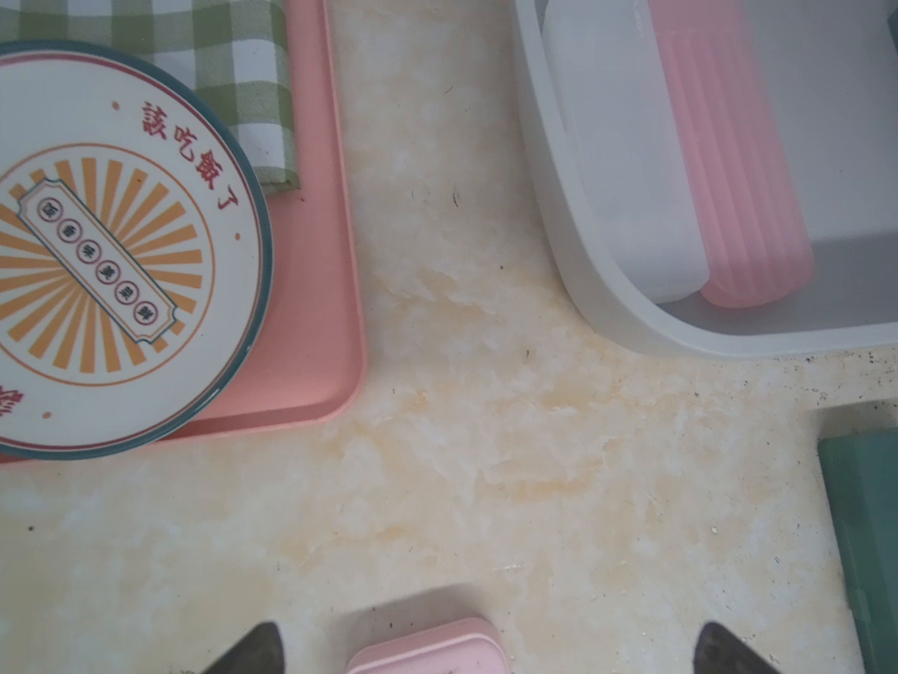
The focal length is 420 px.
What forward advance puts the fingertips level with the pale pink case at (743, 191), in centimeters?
23.3 cm
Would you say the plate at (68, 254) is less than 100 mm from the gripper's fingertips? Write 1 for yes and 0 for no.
0
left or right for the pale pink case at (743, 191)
right
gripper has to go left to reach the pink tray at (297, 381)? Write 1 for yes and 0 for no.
1
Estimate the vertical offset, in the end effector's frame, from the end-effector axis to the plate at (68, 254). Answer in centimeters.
up: 4.9 cm
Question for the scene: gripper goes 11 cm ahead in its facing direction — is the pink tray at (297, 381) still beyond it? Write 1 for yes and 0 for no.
1
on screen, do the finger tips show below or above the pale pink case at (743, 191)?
below
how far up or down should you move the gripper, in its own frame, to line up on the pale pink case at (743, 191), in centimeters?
up: 7.6 cm
